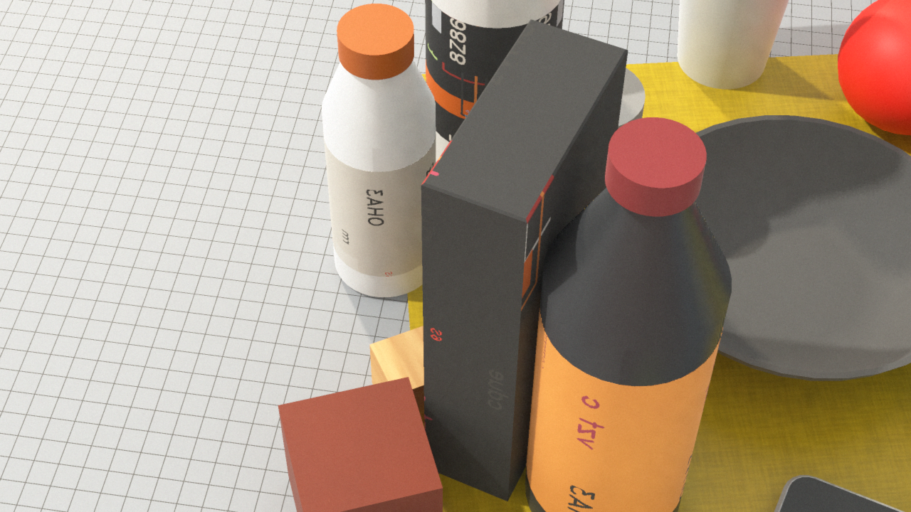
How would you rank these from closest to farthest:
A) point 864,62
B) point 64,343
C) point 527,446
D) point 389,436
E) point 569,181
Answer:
point 569,181
point 389,436
point 527,446
point 64,343
point 864,62

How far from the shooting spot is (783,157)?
700 millimetres

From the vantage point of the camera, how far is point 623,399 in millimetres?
503

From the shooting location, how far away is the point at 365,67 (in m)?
0.574

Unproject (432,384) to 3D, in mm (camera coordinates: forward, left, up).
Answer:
(564, 9, -49)

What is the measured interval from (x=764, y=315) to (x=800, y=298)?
20mm

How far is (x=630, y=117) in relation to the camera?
0.631 m

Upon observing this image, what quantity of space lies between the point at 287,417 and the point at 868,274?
0.916 feet

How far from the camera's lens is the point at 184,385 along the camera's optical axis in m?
0.641

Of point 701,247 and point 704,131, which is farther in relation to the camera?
point 704,131

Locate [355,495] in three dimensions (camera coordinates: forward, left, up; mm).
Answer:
(546, 37, -88)

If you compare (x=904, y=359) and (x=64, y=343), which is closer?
(x=904, y=359)

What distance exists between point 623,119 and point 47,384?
27.2cm

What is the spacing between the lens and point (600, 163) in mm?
544

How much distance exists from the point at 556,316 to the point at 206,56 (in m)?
0.346

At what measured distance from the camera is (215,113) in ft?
2.449

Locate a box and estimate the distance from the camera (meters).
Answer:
[505,241], 0.481 meters

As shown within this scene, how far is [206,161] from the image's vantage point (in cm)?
72.6
